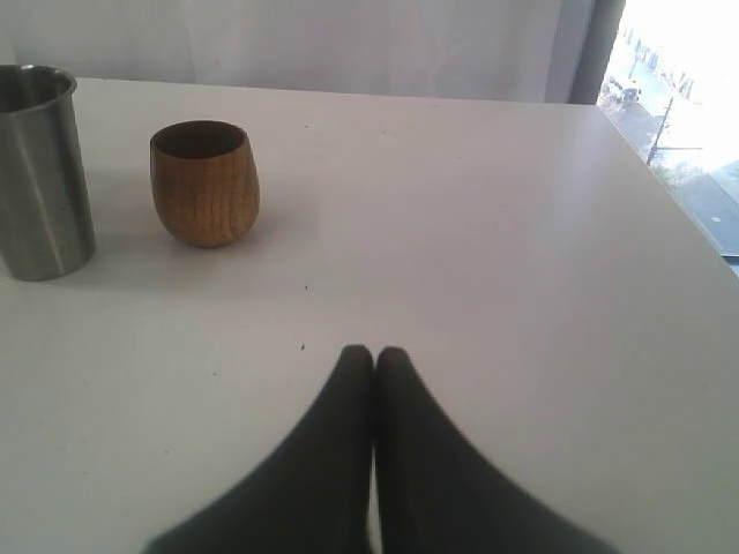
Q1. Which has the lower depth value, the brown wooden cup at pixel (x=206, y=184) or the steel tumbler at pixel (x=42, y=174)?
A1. the steel tumbler

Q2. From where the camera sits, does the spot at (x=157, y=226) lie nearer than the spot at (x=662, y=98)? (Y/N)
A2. Y

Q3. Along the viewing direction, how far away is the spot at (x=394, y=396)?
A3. 94 mm

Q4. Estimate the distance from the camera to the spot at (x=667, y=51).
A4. 1848 mm

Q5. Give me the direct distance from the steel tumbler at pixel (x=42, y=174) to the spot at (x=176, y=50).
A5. 438 mm

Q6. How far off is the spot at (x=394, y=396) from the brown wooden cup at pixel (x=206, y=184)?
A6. 354 mm

